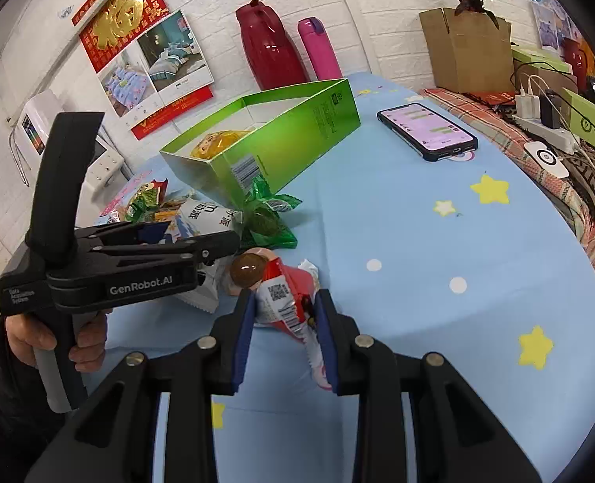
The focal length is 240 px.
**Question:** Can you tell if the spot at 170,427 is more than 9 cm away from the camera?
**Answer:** no

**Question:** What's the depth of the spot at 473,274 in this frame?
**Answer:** It's 11.7 cm away.

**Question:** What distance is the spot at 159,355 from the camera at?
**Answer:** It's about 15.3 cm away.

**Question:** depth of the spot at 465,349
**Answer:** It's 9.3 cm away.

